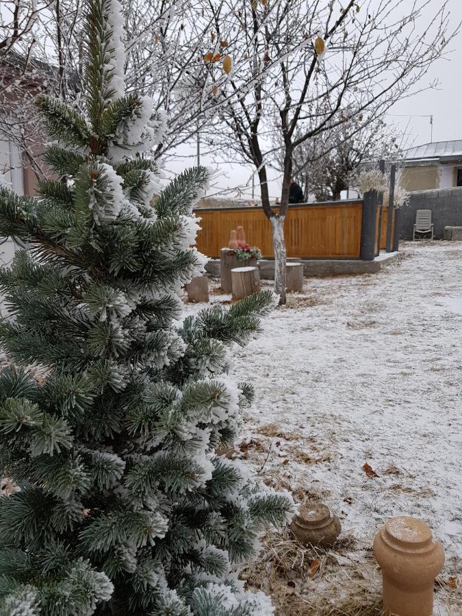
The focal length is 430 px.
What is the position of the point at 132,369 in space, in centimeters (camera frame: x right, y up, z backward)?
(-33, -20, -142)

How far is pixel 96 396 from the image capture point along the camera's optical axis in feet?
3.94

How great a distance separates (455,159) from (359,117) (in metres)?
23.7

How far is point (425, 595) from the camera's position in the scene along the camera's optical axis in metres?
1.69

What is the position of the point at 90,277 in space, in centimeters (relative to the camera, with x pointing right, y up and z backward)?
(-45, 10, -135)

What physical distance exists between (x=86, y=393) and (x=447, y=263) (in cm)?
1270

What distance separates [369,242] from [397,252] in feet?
10.7

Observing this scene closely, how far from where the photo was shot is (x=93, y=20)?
1.15 metres

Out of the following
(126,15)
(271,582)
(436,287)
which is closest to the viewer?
(271,582)

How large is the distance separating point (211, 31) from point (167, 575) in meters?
4.43

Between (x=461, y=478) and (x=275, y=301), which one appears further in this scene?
(x=461, y=478)

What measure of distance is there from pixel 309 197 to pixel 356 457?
2577 centimetres

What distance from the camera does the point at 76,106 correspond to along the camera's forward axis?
3.34 m

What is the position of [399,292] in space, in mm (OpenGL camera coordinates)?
(3541, 324, -8984)

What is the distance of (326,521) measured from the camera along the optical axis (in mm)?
2234

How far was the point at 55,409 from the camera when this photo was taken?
1.20 meters

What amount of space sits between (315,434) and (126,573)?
7.96 ft

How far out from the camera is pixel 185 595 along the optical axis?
129 cm

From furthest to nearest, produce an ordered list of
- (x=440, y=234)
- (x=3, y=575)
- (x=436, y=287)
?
(x=440, y=234)
(x=436, y=287)
(x=3, y=575)

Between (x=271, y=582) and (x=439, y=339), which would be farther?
(x=439, y=339)

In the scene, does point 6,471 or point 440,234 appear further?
point 440,234

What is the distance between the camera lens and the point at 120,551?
1.17 metres

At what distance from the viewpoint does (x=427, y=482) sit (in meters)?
2.78
